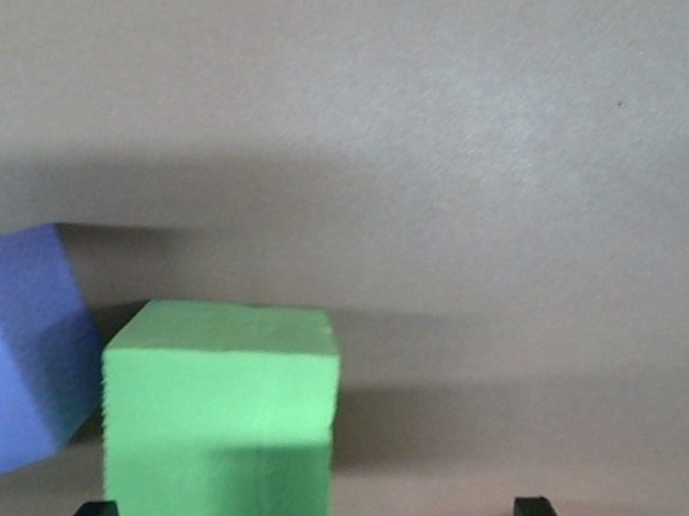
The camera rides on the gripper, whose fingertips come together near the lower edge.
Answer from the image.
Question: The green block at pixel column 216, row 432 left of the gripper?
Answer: yes

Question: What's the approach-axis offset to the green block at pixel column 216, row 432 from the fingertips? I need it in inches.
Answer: around 0.4 in

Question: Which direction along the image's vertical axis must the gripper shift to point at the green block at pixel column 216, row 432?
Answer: up

